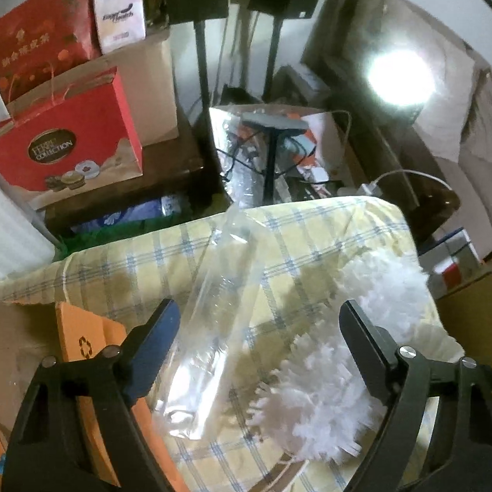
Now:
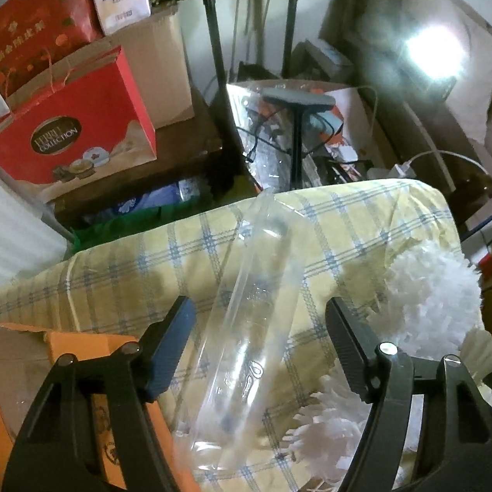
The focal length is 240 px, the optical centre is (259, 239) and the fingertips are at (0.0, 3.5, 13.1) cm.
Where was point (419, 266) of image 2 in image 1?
[365, 267]
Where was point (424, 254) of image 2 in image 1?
[371, 257]
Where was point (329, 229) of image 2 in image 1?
[289, 238]
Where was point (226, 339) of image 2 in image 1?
[196, 328]
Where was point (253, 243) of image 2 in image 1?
[223, 248]
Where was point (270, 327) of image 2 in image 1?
[236, 319]
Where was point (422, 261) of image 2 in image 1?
[367, 263]
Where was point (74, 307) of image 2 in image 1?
[69, 299]
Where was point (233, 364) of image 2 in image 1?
[204, 349]
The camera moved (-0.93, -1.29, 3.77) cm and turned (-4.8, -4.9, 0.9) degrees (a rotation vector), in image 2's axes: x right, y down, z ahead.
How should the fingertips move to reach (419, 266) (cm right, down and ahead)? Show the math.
Match in image 1: (365, 267)
Lens distortion: too large to triangulate
Depth ≈ 13.9 cm
Right of the camera ≈ 11.2 cm
Down from the camera ≈ 1.9 cm
Offset = (right, down, depth) - fingertips = (11.2, 1.9, 13.9) - (0.0, 3.5, 13.1) = (11.2, -1.6, 0.8) cm
Is that point where the fingertips would close? no
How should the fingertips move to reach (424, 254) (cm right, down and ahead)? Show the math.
Match in image 1: (371, 257)
Lens distortion: too large to triangulate
Depth ≈ 14.6 cm
Right of the camera ≈ 12.2 cm
Down from the camera ≈ 1.1 cm
Offset = (right, down, depth) - fingertips = (12.2, 1.1, 14.6) - (0.0, 3.5, 13.1) = (12.2, -2.4, 1.5) cm
Is that point where the fingertips would close? no
